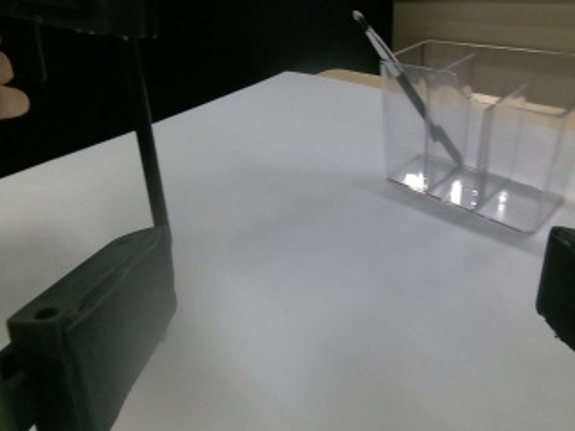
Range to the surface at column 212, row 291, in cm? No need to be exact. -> about 26 centimeters
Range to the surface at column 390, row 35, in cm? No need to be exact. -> about 126 centimeters
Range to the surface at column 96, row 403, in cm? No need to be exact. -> about 6 centimeters
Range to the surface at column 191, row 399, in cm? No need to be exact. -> about 20 centimeters
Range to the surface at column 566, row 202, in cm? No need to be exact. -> about 26 centimeters
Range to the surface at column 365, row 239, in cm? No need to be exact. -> about 27 centimeters
